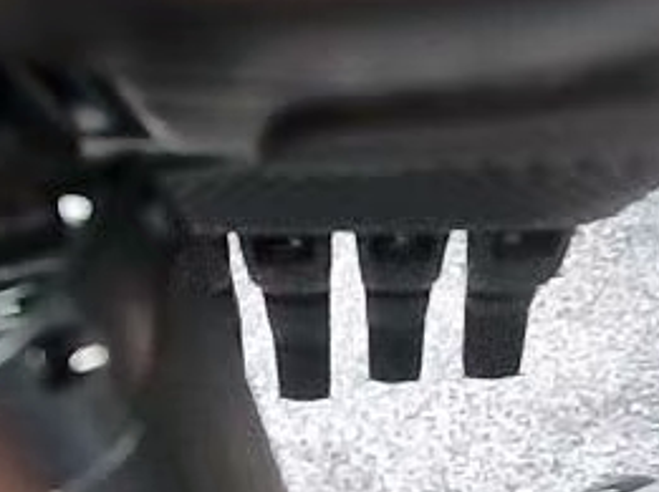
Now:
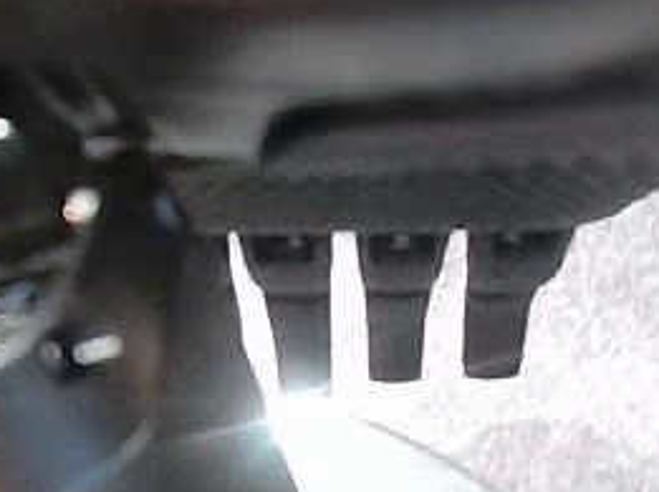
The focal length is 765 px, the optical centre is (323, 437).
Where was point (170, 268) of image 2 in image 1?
on the gripper
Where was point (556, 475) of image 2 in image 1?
out of view
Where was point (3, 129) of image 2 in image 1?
moved
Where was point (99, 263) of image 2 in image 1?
on the gripper
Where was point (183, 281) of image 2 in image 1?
on the gripper
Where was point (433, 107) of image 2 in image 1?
on the gripper
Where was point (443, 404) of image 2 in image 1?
out of view
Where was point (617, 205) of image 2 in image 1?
on the gripper
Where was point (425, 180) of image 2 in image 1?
on the gripper
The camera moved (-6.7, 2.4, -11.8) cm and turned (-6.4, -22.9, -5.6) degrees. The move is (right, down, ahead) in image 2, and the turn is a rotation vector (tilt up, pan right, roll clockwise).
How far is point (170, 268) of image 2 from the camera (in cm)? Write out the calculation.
Same point in image 1: it moves with the camera, so can't triangulate
Estimated depth ≈ 6.2 cm
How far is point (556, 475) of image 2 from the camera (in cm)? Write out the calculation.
Same point in image 1: out of view, so can't triangulate
Estimated depth ≈ 58.6 cm
